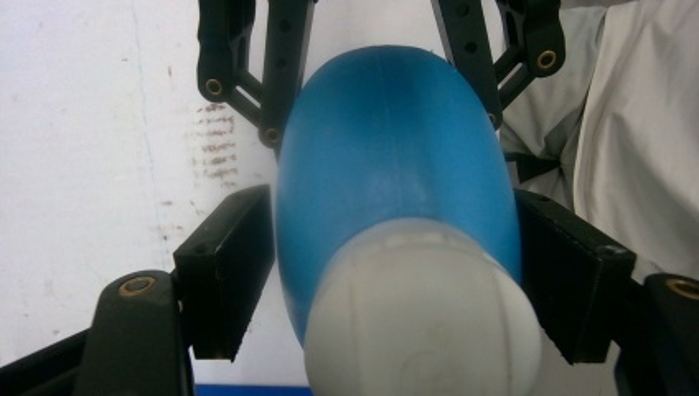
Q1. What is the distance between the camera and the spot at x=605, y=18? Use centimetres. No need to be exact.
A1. About 38 cm

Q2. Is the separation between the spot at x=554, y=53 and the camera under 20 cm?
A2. Yes

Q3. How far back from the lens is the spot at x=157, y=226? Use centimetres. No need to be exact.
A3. About 32 cm

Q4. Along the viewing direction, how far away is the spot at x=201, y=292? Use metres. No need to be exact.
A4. About 0.07 m

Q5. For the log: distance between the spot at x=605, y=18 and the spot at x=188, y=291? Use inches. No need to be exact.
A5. About 19 in

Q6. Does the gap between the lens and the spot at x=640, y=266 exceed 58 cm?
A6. No

